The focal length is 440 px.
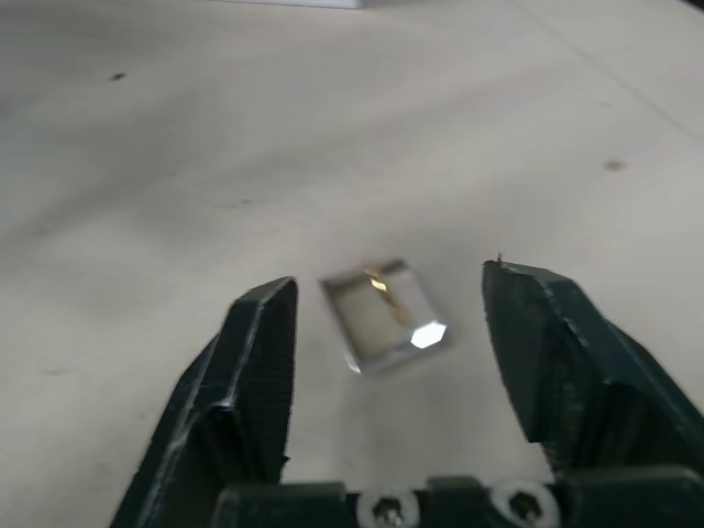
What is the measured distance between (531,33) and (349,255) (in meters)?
0.187

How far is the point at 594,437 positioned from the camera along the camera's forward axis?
2.54 inches

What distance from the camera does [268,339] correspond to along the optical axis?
0.254 feet

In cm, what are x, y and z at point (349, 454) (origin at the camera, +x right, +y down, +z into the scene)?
(0.1, 5.1, 11.4)

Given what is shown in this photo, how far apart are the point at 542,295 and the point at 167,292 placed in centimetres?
12.0

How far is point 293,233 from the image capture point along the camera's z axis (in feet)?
0.539

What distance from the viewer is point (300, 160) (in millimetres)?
184

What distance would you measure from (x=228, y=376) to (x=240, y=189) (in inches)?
4.76

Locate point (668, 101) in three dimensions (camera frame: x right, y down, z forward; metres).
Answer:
(0.165, -0.082, 0.220)

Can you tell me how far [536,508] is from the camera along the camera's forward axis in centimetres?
5.7

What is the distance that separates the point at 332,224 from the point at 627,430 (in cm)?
12.1

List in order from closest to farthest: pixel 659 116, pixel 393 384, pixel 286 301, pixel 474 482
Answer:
pixel 474 482
pixel 286 301
pixel 393 384
pixel 659 116

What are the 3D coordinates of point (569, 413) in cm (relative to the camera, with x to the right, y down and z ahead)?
(3.5, 2.4, 6.7)

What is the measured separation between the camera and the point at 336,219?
0.168 m

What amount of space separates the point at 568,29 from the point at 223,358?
0.279 metres

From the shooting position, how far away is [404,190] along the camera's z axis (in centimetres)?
17.7

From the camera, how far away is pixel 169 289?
148 mm

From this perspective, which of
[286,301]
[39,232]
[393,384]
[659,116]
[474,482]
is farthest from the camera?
[659,116]

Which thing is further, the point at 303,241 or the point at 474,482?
the point at 303,241

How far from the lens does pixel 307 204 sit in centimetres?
17.2

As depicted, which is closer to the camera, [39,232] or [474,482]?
[474,482]
